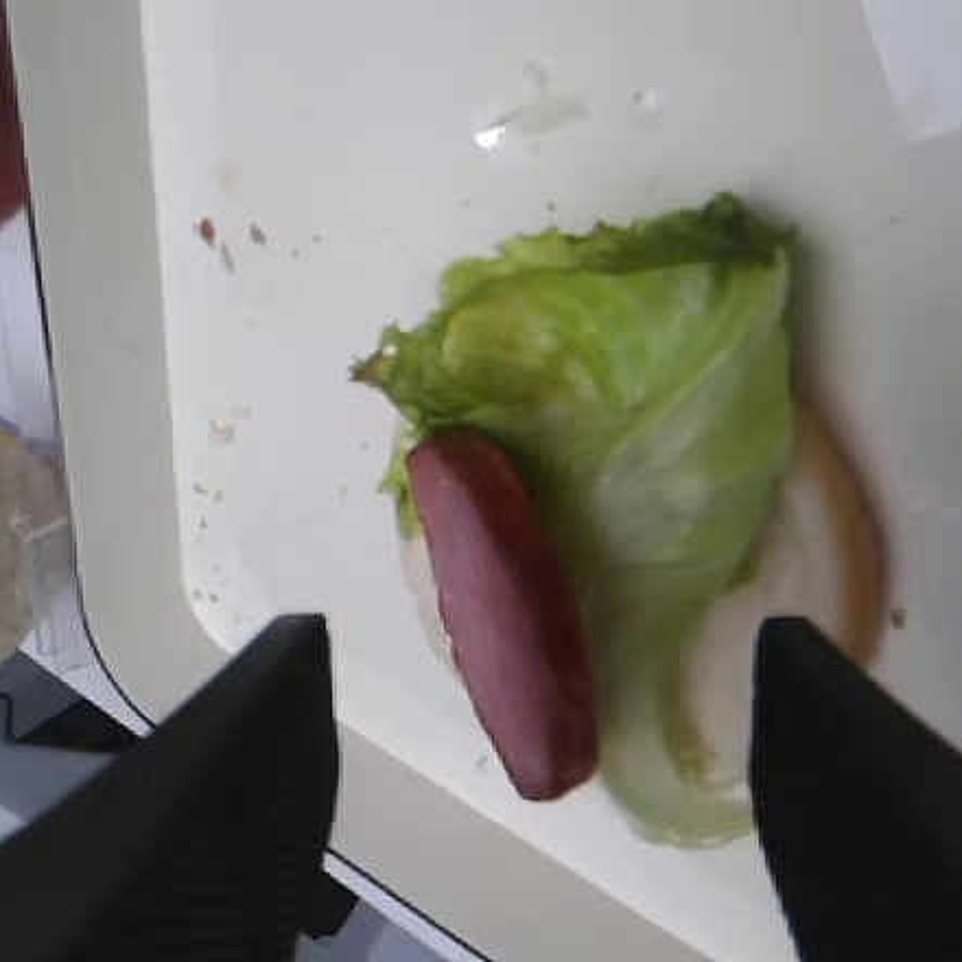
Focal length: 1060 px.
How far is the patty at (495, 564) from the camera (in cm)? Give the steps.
Real size ~ 5.8 cm
Opposite edges: (458, 430), (560, 796)
Size in the image = sqrt((560 - 458)**2 + (796 - 430)**2) = 380 px
Distance from the camera = focal length * real size / size in the image = 1060 * 5.8 / 380 = 16.2 cm
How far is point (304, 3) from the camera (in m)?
0.192
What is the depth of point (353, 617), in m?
0.254
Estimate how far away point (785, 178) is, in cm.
15.4
